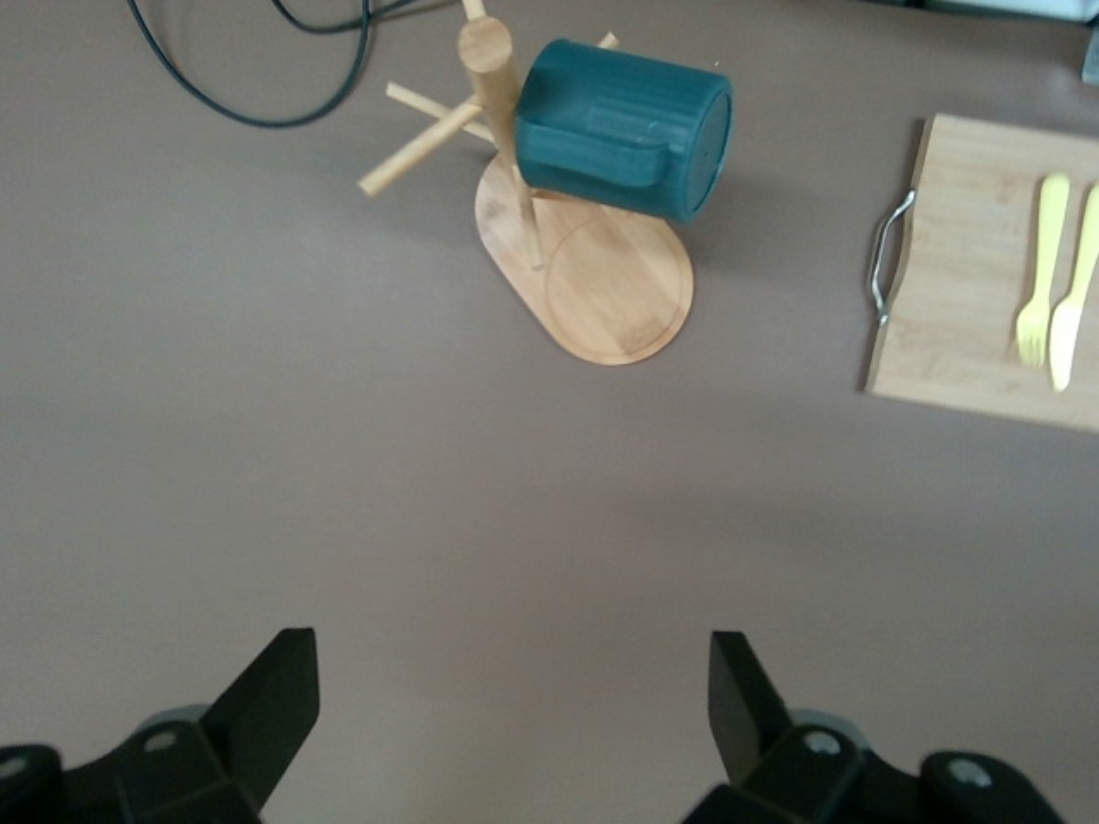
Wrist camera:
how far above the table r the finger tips 45.0 cm
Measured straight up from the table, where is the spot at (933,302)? 1.7 cm
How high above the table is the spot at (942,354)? 1.6 cm
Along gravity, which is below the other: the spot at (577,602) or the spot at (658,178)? the spot at (577,602)
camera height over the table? 60.4 cm
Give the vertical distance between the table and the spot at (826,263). 0.0 cm
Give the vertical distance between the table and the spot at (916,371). 1.7 cm
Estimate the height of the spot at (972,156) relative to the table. 1.6 cm
